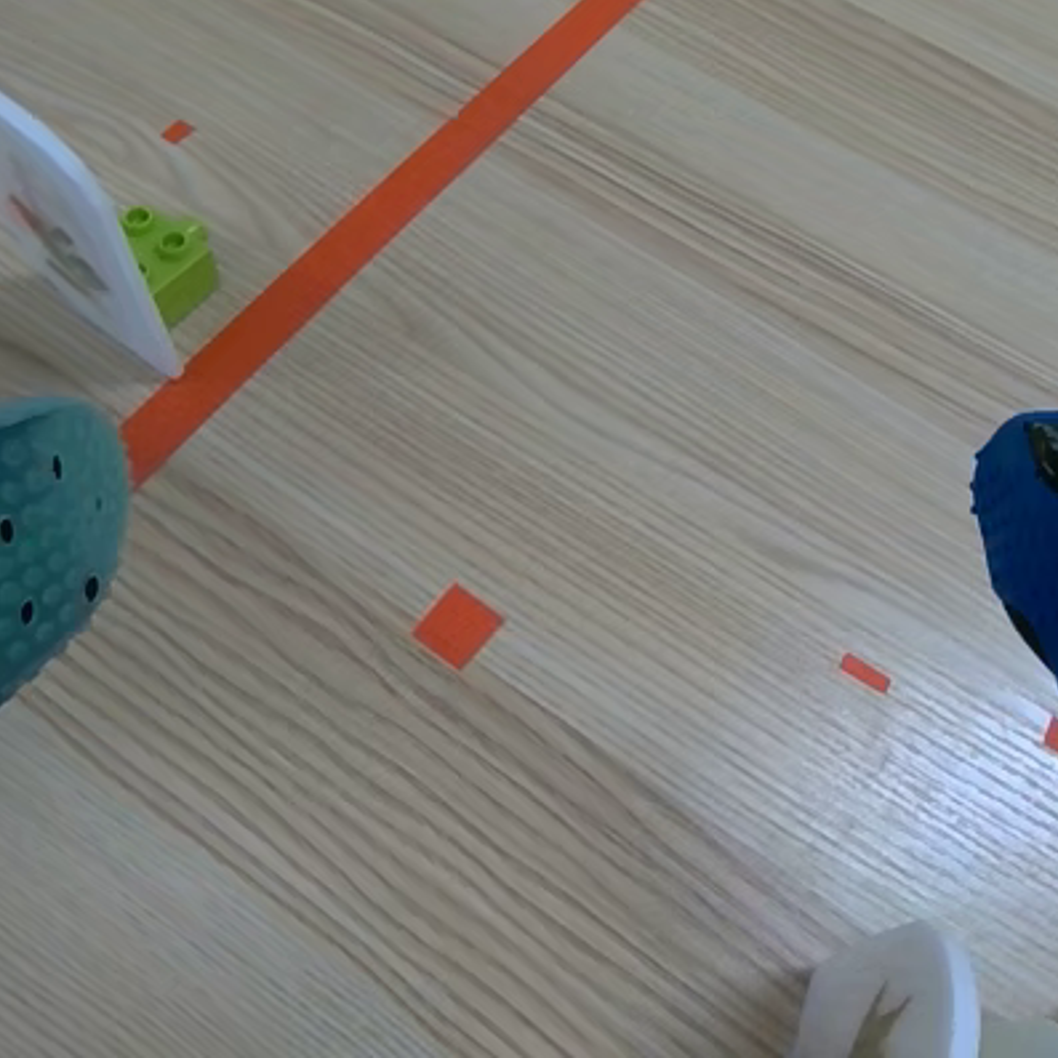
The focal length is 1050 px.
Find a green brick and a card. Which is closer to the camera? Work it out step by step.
Green brick: at (171, 259), depth ~ 33.2 cm
Card: at (57, 222), depth ~ 29.0 cm
Depths: 29.0 < 33.2
Closer to the camera: card
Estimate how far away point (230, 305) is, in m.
0.348
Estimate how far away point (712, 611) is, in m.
0.314
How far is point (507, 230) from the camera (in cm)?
37.5
